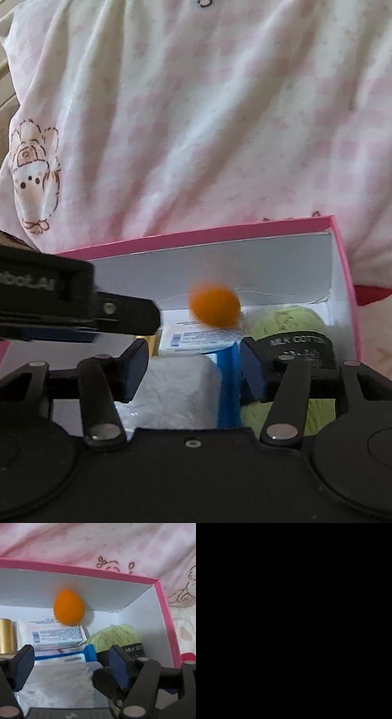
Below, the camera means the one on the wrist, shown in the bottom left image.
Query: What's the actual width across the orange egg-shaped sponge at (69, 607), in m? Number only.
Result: 0.046
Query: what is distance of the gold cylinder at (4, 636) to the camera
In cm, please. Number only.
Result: 26.4
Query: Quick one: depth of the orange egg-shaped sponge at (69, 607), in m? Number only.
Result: 0.282
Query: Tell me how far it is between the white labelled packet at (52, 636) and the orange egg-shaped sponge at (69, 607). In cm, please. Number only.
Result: 4.4
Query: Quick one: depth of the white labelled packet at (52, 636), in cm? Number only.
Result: 28.2
